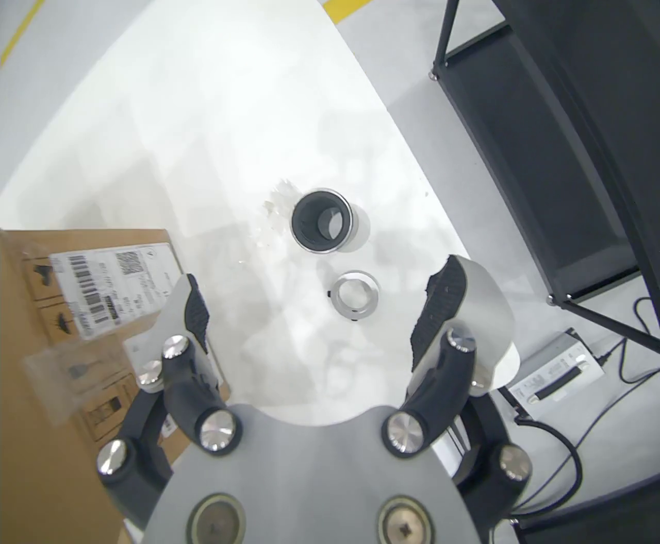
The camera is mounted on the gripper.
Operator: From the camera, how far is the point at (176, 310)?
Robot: 9.4 centimeters
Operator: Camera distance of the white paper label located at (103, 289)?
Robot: 21.5 centimeters
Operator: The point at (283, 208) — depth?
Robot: 27.1 centimeters
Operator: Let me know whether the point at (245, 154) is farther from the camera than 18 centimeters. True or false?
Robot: true
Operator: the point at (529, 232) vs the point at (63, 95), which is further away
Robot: the point at (529, 232)
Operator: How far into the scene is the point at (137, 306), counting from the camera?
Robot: 24.0 centimeters
